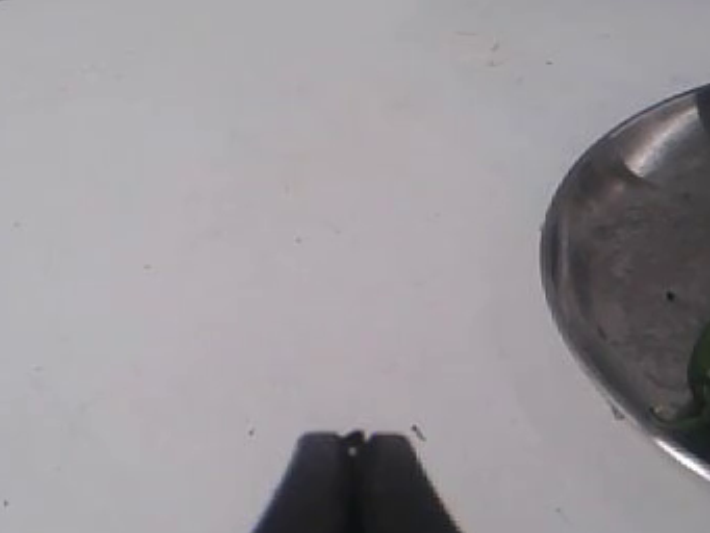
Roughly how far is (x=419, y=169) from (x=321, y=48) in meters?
0.153

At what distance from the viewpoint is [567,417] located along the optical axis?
0.322 m

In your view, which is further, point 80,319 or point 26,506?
point 80,319

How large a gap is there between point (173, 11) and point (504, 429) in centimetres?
43.1

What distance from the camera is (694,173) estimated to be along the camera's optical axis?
0.404 meters

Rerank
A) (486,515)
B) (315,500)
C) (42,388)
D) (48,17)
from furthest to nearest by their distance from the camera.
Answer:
(48,17) > (42,388) > (486,515) > (315,500)

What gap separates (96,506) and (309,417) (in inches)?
2.82

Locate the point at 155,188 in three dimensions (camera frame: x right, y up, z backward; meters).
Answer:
(-0.093, 0.036, -0.472)

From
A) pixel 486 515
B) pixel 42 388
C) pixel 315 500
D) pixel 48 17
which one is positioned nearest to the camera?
pixel 315 500

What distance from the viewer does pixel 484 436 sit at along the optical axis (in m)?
0.321

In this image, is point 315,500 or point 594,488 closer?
point 315,500

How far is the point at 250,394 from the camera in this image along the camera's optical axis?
350mm

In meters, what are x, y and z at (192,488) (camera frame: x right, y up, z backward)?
(-0.050, -0.069, -0.320)

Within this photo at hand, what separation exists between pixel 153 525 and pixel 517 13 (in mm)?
382

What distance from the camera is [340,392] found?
345mm

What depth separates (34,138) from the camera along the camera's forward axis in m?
0.531

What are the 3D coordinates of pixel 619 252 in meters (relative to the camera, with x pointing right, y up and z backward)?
(0.097, 0.005, -0.379)

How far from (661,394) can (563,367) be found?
0.032 m

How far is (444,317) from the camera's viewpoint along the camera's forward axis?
37.0cm

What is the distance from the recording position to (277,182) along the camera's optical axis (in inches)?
18.22

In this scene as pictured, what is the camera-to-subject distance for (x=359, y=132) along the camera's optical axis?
491mm

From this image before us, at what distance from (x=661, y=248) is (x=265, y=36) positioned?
0.309 metres

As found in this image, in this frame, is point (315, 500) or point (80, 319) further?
point (80, 319)
